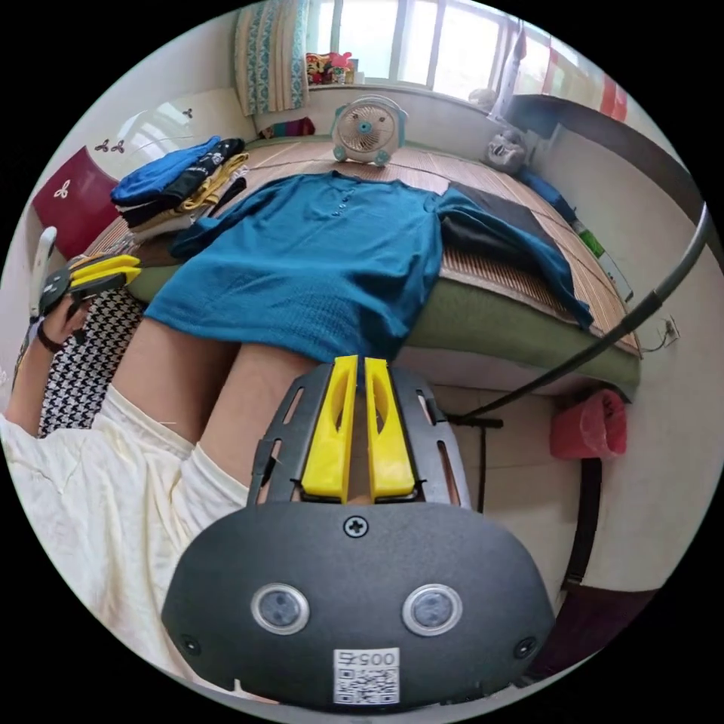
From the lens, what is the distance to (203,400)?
0.777 ft

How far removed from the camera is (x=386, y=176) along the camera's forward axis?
525 millimetres

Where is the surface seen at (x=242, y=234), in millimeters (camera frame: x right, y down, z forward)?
(-261, -282, 359)

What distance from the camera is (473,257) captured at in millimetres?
353

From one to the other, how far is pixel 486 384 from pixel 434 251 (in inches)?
22.37

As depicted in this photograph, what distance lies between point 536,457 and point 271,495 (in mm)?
1006

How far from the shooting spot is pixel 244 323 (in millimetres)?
206

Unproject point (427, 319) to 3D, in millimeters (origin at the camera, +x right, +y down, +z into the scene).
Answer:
(112, -84, 359)

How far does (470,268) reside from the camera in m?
0.338

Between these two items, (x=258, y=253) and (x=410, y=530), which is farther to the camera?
(x=258, y=253)

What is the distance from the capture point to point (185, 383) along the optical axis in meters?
0.215

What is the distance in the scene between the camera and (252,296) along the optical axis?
218 millimetres

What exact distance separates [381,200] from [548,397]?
104.6 centimetres

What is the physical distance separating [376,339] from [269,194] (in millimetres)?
491

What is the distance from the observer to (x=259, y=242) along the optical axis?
35.5cm

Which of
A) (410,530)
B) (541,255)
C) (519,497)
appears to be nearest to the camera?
(410,530)

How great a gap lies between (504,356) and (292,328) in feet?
1.340

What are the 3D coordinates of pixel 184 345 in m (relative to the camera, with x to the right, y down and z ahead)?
(-0.232, -0.028, 0.214)

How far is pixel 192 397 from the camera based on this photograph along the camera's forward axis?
0.731ft

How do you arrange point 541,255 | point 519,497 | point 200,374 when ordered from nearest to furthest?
point 200,374
point 541,255
point 519,497

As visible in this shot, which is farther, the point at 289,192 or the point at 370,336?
the point at 289,192

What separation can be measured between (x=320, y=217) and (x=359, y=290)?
0.282 meters

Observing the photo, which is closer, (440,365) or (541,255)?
(541,255)
